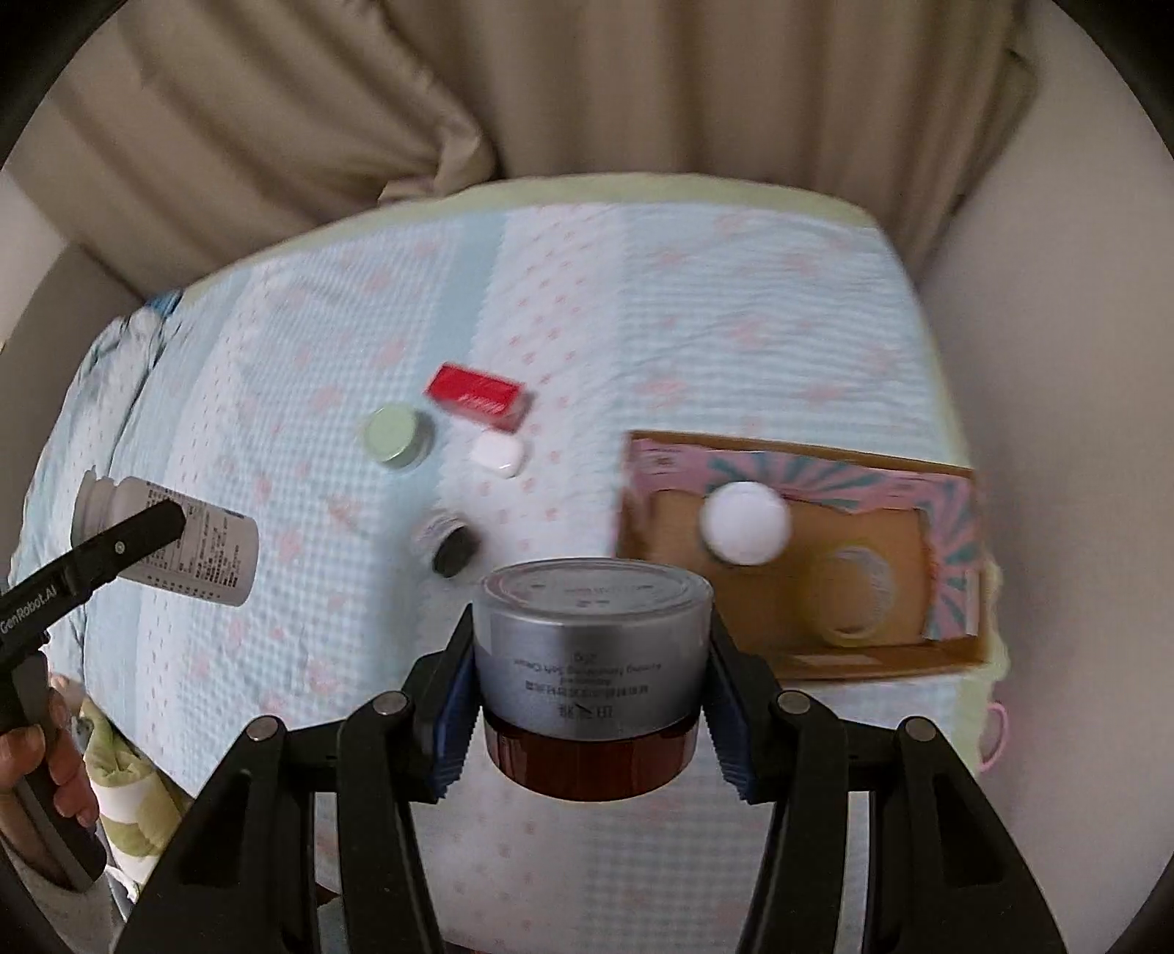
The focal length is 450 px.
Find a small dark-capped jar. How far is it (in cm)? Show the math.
Pixel: (447, 547)
Endpoints: (424, 520), (467, 564)
Span in the image = √((467 - 424)² + (564 - 520)²) = 62 px
Physical span ≈ 5.6 cm
Depth = focal length × physical span / span in the image = 450 × 5.6 / 62 = 40.6 cm
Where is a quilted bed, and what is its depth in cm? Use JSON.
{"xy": [293, 587], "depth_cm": 41.7}
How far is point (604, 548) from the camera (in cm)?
39.4
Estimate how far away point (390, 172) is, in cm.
60.7
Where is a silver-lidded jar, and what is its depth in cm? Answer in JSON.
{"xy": [591, 646], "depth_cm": 7.9}
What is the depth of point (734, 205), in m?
0.51
